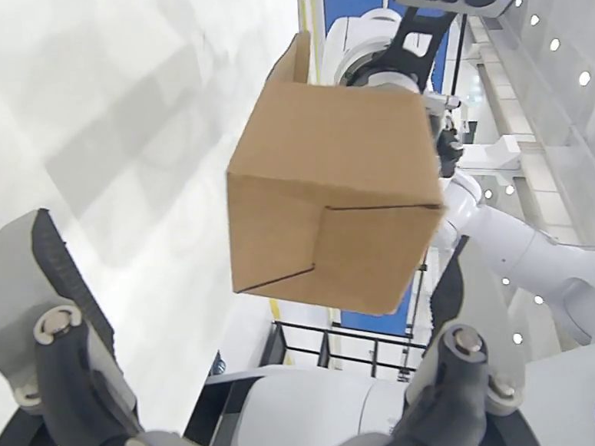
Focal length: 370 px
The cardboard measures 81mm across.
The distance between the lens and the cardboard is 133mm.
